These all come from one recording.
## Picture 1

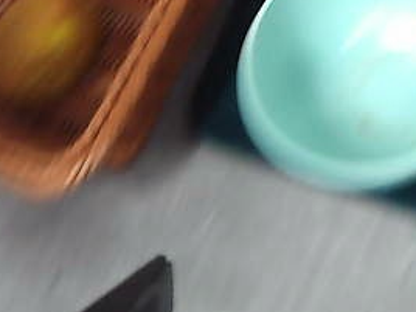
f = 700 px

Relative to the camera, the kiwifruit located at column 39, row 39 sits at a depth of 41.3 cm.
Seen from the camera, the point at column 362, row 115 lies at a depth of 35.3 cm.
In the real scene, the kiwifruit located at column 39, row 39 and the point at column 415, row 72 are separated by 21.3 cm, point to point.
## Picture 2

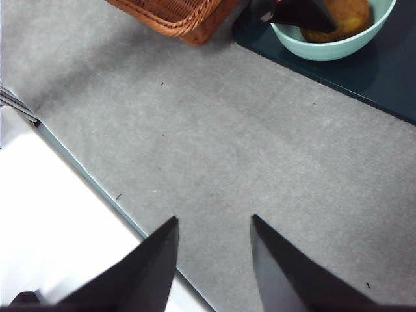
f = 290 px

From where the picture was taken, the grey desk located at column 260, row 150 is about 31.8 cm away.
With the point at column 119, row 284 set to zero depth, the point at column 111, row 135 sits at 31.8 cm.
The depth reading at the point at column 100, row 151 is 38.9 cm.
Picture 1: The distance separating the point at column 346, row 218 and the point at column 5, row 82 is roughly 21.8 cm.
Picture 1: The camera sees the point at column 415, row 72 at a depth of 34.6 cm.
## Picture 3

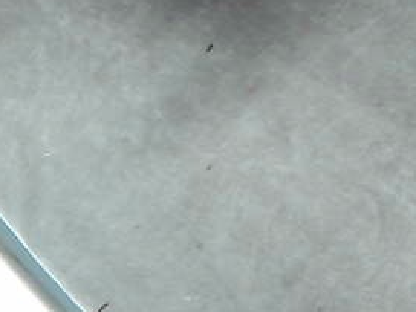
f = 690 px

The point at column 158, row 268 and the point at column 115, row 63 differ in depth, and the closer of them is the point at column 158, row 268.
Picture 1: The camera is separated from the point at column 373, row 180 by 29.7 cm.
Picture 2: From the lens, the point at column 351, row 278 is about 25.2 cm away.
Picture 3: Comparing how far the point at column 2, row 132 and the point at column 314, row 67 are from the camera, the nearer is the point at column 314, row 67.
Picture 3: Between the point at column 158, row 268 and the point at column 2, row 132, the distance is 15.3 cm.
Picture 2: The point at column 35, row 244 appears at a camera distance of 36.7 cm.
